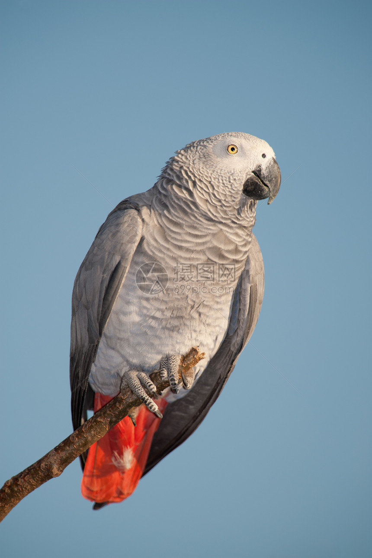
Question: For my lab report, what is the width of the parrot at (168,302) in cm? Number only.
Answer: 15

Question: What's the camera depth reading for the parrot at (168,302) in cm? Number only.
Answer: 38

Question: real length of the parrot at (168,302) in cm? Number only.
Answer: 32

